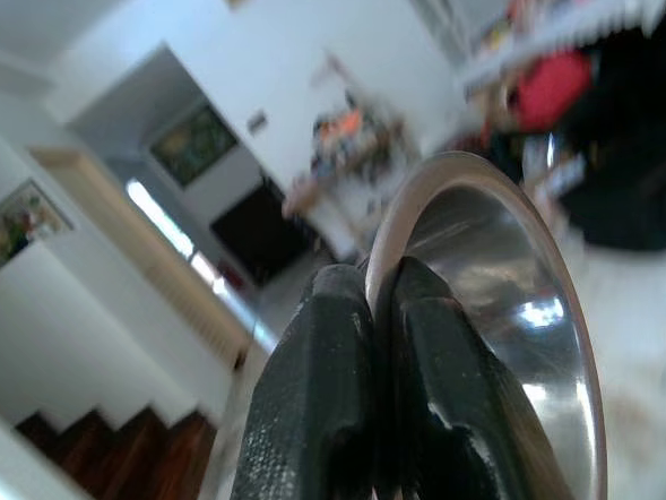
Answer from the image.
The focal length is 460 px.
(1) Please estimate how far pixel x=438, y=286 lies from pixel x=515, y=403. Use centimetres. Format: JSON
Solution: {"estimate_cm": 2.5}
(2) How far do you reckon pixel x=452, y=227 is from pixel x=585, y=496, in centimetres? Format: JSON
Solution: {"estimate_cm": 11.0}
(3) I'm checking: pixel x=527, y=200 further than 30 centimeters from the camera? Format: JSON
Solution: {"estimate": false}
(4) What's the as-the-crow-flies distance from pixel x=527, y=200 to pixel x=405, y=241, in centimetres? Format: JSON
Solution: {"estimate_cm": 8.7}
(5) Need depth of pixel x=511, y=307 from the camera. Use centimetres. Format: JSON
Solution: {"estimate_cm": 17.3}
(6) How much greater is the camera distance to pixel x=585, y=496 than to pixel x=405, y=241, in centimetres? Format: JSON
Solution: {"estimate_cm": 7.1}
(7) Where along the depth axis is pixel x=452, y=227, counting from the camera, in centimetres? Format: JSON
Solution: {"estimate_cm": 15.0}
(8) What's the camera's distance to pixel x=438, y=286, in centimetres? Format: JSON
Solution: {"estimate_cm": 8.1}
